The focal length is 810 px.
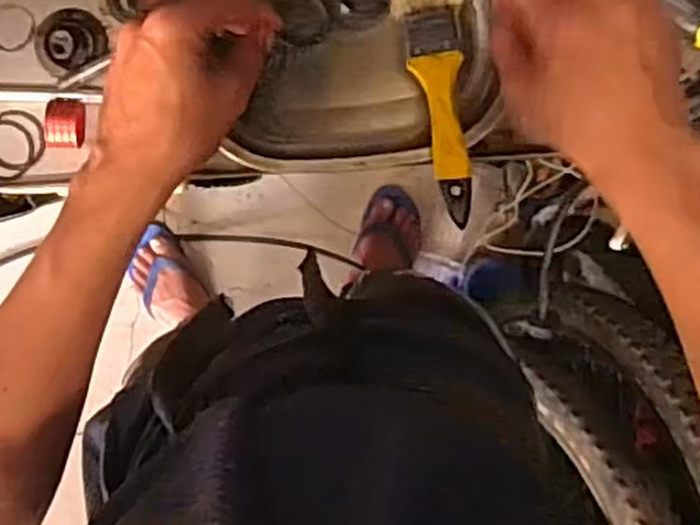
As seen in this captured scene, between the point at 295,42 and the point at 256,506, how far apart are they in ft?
1.105

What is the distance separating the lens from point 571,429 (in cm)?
98.1

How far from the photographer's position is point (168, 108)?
1.353 feet

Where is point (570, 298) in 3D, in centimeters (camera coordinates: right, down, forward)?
(27.9, 4.5, 106.6)

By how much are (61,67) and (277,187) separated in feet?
2.899

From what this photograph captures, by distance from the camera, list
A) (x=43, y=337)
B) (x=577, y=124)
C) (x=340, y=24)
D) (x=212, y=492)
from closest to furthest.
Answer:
(x=212, y=492), (x=43, y=337), (x=577, y=124), (x=340, y=24)

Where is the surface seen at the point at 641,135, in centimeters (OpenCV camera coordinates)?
(15.1, -6.6, 43.3)

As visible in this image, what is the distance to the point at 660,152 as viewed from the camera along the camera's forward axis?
1.415ft

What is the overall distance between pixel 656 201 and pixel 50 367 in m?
0.324

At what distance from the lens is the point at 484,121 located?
21.73 inches

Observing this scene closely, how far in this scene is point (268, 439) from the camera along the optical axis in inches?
15.02

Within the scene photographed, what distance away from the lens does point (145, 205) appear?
41.7 centimetres

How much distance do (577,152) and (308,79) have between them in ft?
0.661

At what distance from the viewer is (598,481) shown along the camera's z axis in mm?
948

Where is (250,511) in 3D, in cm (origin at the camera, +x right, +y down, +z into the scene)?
(-4.0, 9.8, 32.4)

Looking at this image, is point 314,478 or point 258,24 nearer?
point 314,478

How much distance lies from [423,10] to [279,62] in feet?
0.342

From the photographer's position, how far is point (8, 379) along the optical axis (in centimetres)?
39.4

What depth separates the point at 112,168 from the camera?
16.19 inches

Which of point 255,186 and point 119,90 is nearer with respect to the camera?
point 119,90

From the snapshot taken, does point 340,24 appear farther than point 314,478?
Yes

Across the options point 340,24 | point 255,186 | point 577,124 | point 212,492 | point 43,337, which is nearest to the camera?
point 212,492

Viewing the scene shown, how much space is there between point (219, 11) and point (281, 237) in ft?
3.244
